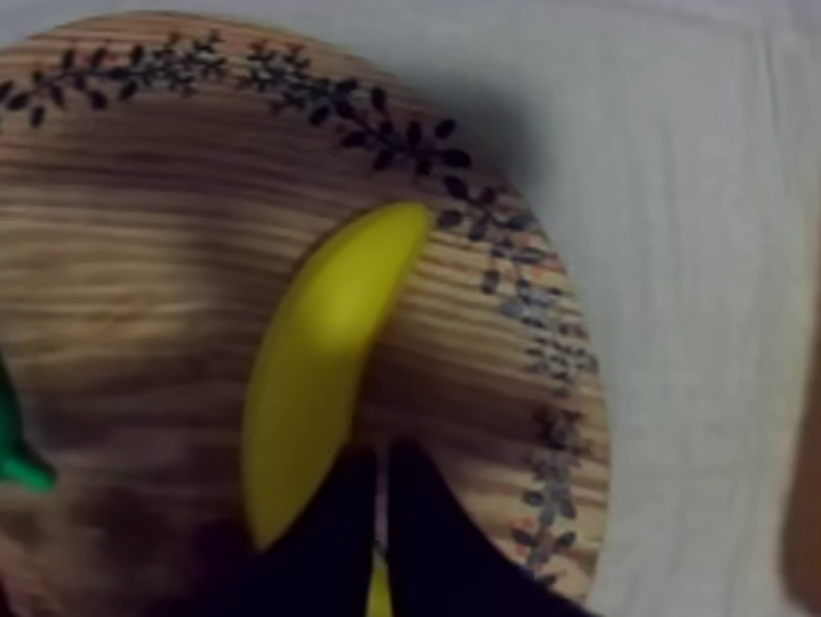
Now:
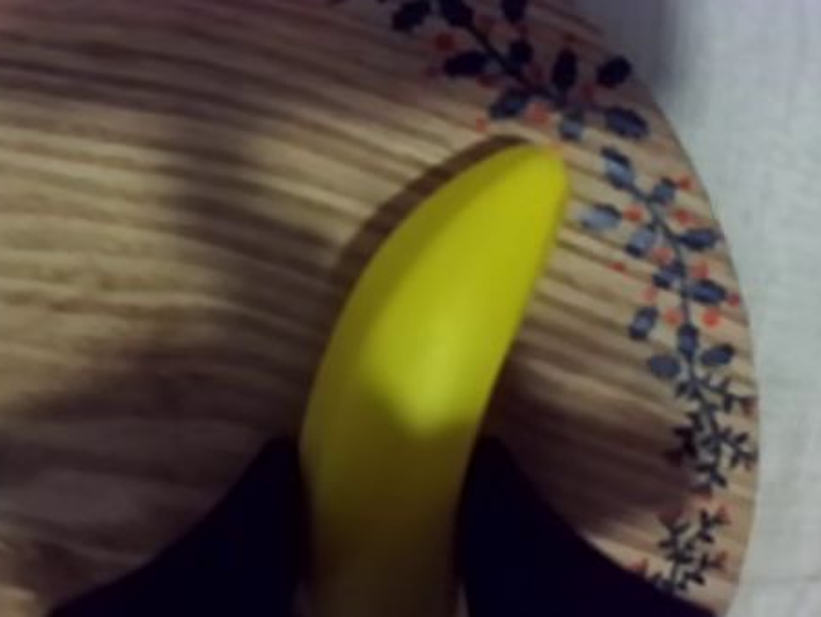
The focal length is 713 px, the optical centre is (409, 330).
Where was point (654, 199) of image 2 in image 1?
[483, 202]
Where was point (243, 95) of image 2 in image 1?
[226, 176]
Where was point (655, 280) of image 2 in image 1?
[493, 252]
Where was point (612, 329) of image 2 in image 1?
[469, 288]
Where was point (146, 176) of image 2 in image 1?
[174, 231]
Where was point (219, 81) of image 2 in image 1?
[211, 169]
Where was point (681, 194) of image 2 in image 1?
[501, 196]
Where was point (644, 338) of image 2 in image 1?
[493, 291]
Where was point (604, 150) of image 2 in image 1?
[446, 177]
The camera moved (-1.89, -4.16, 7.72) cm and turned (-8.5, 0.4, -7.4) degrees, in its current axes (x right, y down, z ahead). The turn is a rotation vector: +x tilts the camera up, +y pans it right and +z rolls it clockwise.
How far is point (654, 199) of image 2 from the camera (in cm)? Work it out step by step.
In image 1: (483, 202)
Lens distortion: too large to triangulate
Depth by eye ~ 12.8 cm
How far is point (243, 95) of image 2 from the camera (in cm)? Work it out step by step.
In image 1: (226, 176)
Lens distortion: too large to triangulate
Depth by eye ~ 12.1 cm
